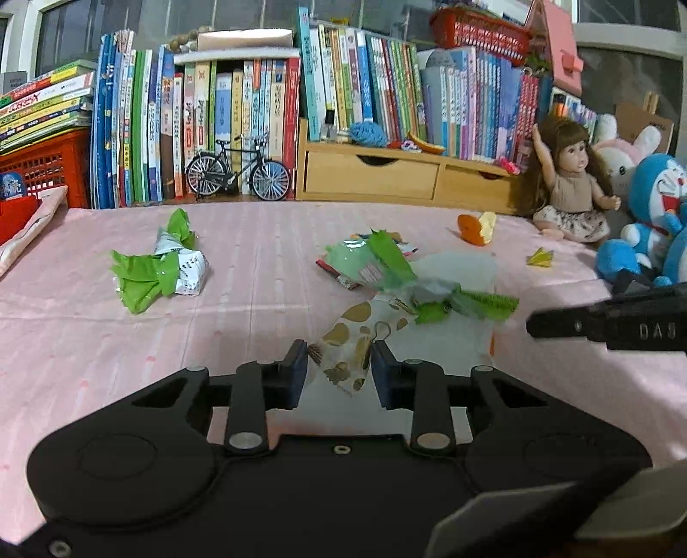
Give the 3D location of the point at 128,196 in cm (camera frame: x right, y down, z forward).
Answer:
(-36.2, -12.8, 45.0)

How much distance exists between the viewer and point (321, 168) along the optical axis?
1.658 feet

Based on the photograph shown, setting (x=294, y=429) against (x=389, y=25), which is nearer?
(x=294, y=429)

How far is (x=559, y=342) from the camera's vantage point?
0.776ft

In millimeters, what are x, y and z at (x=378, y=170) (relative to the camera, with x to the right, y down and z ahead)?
(63, -172, 526)

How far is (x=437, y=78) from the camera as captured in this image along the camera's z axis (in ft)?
1.596

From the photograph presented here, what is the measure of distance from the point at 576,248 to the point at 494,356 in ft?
1.297

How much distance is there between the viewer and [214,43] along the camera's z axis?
399mm

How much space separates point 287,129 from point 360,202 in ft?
0.553

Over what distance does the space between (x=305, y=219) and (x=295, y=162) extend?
13.0 cm

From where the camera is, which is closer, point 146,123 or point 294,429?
point 294,429

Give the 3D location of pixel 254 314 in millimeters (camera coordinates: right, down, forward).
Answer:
(-65, 33, 237)

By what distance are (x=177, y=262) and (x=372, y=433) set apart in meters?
0.189

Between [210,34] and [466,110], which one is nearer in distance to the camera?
[210,34]

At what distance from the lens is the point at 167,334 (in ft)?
0.668

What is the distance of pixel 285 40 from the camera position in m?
0.423

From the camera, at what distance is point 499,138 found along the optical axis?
1.891ft

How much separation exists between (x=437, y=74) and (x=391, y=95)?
0.096 m

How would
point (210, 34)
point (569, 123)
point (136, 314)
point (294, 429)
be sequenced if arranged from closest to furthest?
point (294, 429), point (136, 314), point (210, 34), point (569, 123)

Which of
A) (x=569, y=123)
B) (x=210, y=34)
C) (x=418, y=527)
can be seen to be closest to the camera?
(x=418, y=527)

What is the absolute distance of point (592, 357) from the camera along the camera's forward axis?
0.219 metres

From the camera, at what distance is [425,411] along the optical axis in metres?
0.070

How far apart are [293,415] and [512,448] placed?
0.135 metres
